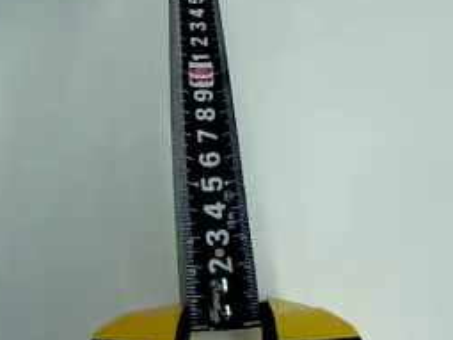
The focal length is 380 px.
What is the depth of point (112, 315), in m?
0.13
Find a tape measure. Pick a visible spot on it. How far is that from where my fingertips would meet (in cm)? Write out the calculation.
Where the fingertips would meet: at (227, 299), depth ≈ 12.5 cm
Tape measure: at (214, 237), depth ≈ 12.4 cm
Forward = object depth - fingertip depth = 12.4 - 12.5 = -0.1 cm
Right of the fingertips ≈ -0.5 cm
Down from the fingertips ≈ -2.4 cm
Distance = √(forward² + right² + down²) = √((-0.1)² + (-0.5)² + (-2.4)²) = 2.5 cm
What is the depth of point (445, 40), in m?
0.18
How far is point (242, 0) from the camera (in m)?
0.20
